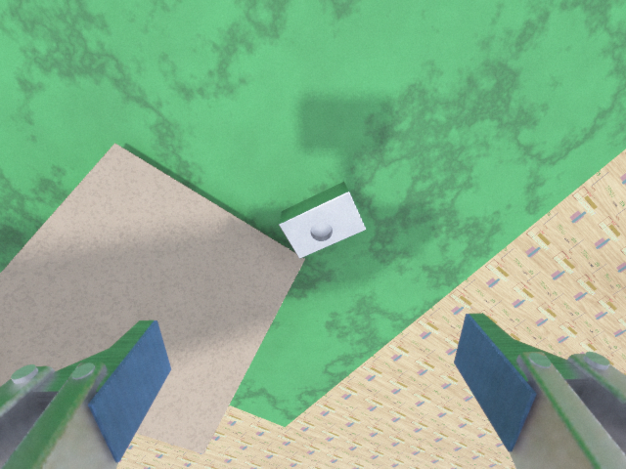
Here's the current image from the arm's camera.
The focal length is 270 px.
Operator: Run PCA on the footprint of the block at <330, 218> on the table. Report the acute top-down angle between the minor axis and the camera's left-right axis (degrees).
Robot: approximately 67 degrees
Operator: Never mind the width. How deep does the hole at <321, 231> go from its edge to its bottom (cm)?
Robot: approximately 0.8 cm
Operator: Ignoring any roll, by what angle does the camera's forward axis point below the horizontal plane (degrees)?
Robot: approximately 63 degrees
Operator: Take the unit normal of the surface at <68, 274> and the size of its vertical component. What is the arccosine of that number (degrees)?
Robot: approximately 39 degrees
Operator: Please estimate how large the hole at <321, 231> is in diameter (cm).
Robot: approximately 1.8 cm
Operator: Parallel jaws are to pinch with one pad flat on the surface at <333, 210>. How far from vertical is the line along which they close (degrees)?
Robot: approximately 0 degrees
